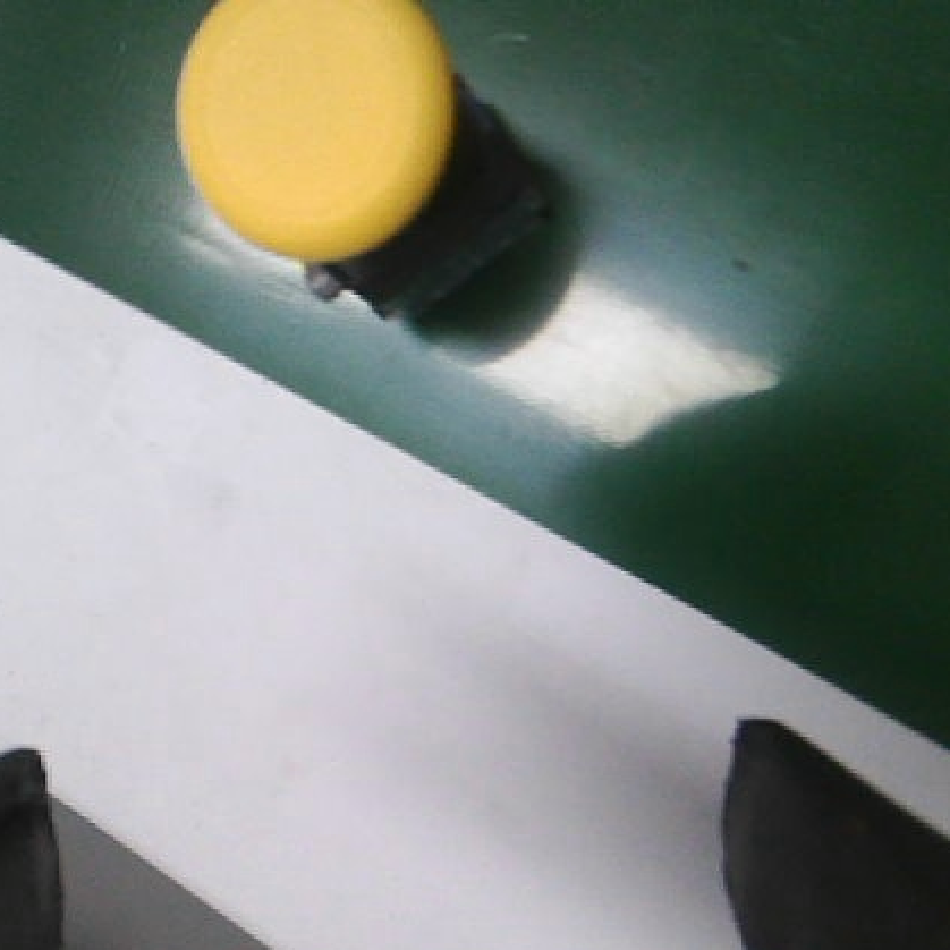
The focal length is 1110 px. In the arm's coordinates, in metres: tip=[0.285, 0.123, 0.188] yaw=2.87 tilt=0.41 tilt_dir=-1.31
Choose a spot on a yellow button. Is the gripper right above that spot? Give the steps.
Yellow button: at (318, 103)
Going straight down, the gripper lands at: (547, 637)
Error right in the image: about -0.011 m
Error up in the image: about 0.081 m
Image right, in the arm's axes = (cos(yaw), sin(yaw)) = (cos(2.87), sin(2.87)) = (-0.963, 0.268)
Image up, in the arm's axes = (-sin(yaw), cos(yaw)) = (-0.268, -0.963)
Move = error right * image right + error up * image up = -0.011 * (-0.963, 0.268) + 0.081 * (-0.268, -0.963) = (-0.011, -0.081) m
New position = tip + move = (0.285, 0.123) + (-0.011, -0.081) = (0.274, 0.042) m
Length of the move = sqrt((-0.011)^2 + (-0.081)^2) = 0.082 m
Lined up (within 0.02 m)? 0.082 >= 0.02, so no
